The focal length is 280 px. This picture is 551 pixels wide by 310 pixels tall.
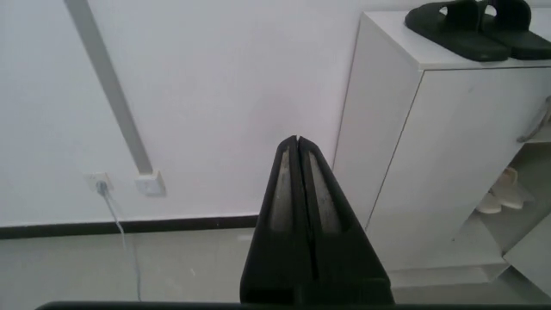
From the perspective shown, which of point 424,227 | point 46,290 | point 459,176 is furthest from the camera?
point 46,290

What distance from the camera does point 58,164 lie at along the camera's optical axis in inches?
28.88

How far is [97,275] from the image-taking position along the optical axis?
0.842m

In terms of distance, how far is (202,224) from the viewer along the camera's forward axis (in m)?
0.916

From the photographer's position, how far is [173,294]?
2.674 feet

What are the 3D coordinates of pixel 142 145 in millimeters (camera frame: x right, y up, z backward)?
(-335, 32, -711)

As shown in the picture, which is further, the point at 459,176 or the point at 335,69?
the point at 335,69

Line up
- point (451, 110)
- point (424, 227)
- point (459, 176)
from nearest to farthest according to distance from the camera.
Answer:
point (451, 110) < point (459, 176) < point (424, 227)

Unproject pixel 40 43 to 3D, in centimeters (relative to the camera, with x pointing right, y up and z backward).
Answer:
(-46.3, 22.5, -54.7)

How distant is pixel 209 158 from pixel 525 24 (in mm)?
680

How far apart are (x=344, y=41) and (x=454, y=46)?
0.253 meters

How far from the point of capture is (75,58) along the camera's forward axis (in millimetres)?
568

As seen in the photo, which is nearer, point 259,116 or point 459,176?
point 459,176

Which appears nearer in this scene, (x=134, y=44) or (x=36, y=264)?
(x=134, y=44)

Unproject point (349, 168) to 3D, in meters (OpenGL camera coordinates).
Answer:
(0.181, -0.026, -0.673)

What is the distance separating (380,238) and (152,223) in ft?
2.259

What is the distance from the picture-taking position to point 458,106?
393mm

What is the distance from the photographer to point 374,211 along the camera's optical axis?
546 millimetres

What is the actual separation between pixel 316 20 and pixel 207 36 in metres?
0.221

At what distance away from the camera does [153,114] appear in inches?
26.03

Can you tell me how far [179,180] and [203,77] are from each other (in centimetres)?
32.6

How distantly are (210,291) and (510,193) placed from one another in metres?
0.847

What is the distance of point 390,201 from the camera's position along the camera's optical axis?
530mm
